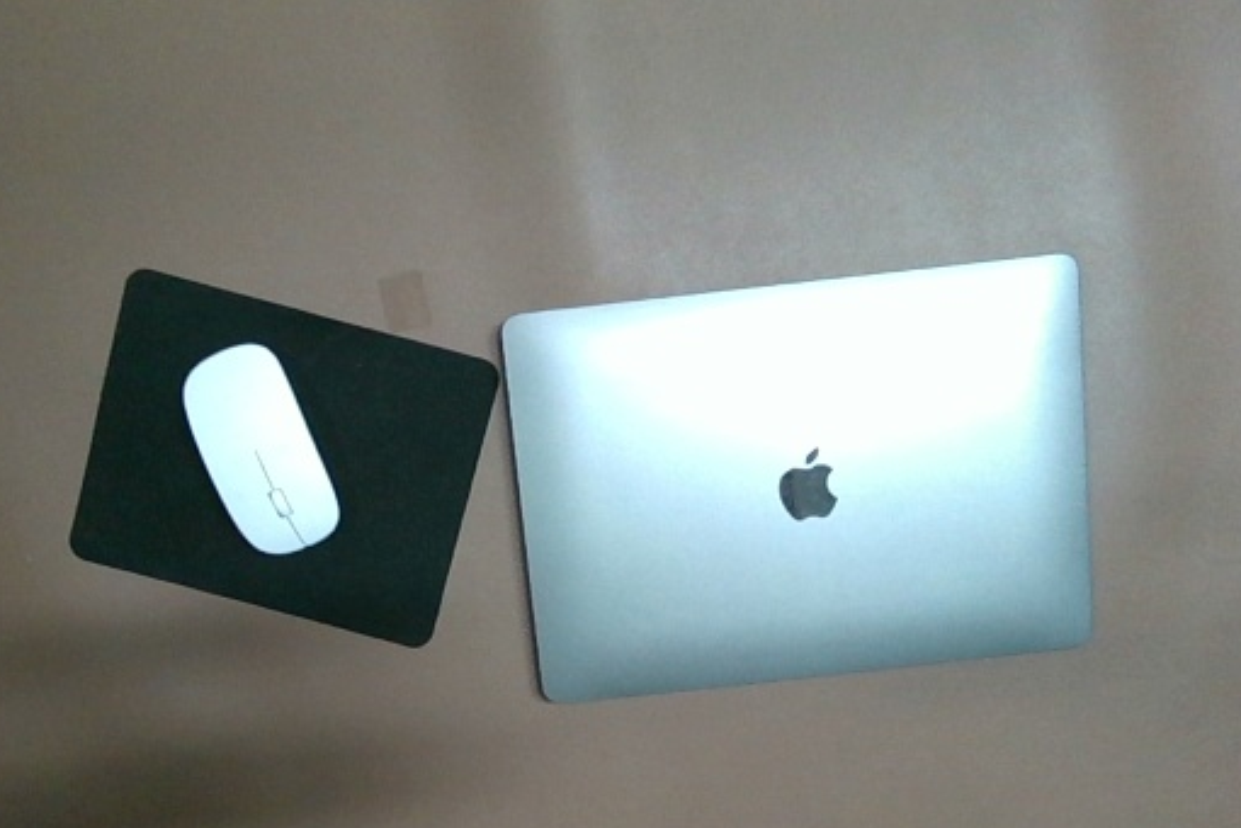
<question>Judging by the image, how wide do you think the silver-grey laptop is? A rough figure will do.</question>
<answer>21 cm</answer>
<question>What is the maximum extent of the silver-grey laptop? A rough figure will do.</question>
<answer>30 cm</answer>
